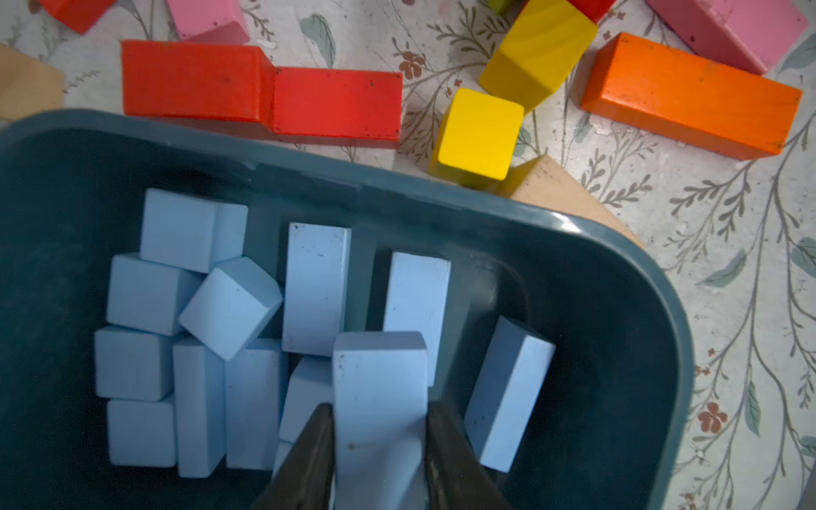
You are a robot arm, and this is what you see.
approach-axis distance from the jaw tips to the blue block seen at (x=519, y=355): 3.3 cm.
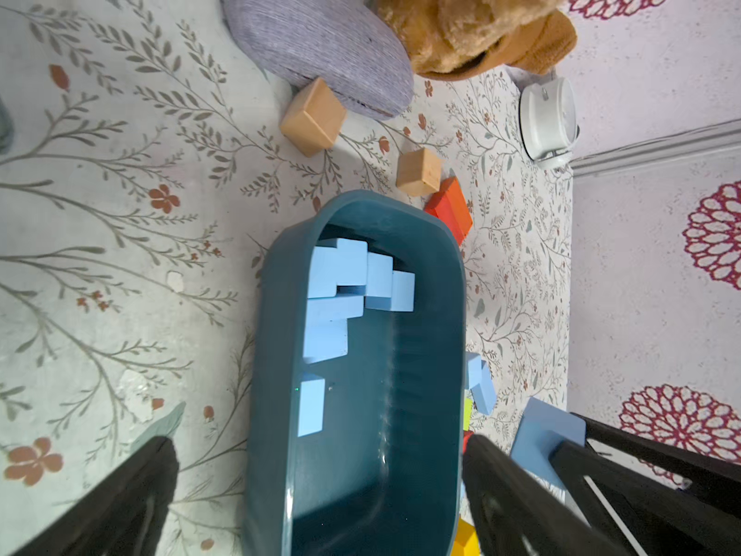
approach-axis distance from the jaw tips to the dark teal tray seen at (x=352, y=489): 8.4 cm.
